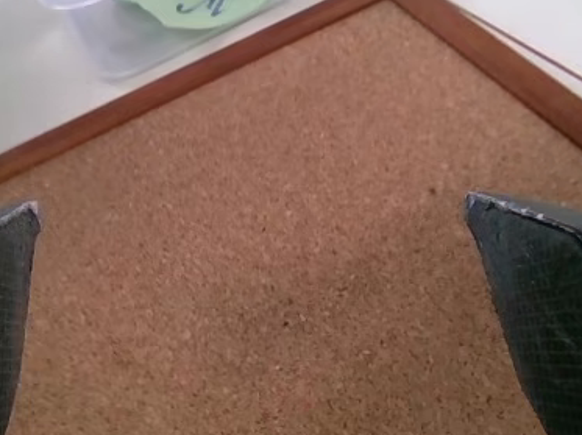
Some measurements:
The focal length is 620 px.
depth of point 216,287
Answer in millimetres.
I'd say 234 mm.
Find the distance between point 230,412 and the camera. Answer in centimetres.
The depth is 20.4 cm.
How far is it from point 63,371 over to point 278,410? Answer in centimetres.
Just about 8.1 cm.
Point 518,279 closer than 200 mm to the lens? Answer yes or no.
Yes.
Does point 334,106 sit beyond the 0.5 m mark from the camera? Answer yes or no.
No.
